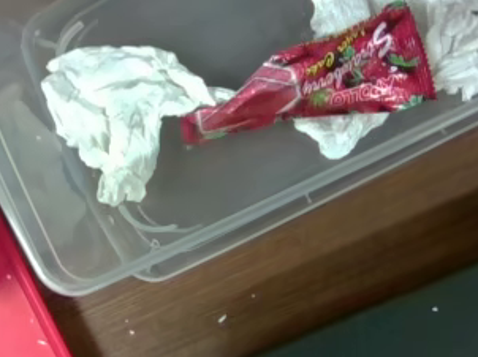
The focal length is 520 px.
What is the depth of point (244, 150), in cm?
30.9
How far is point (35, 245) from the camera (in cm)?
22.5
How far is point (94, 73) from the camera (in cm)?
30.1
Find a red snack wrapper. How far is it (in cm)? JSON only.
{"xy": [355, 71], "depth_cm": 27.2}
